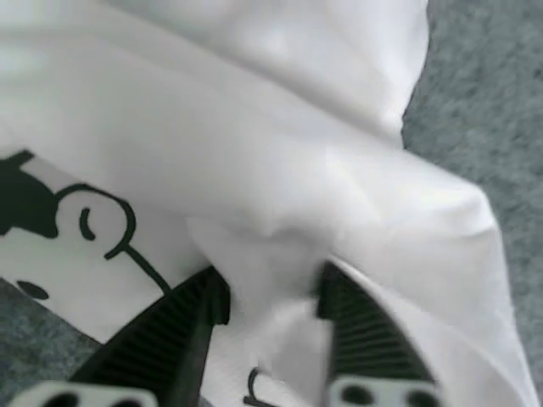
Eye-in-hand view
Looking through the camera, point (17, 358) is about 13.9 cm away.
The photo places point (514, 146) at a depth of 13.6 cm.
In camera coordinates, point (372, 119) has a depth of 12.6 cm.
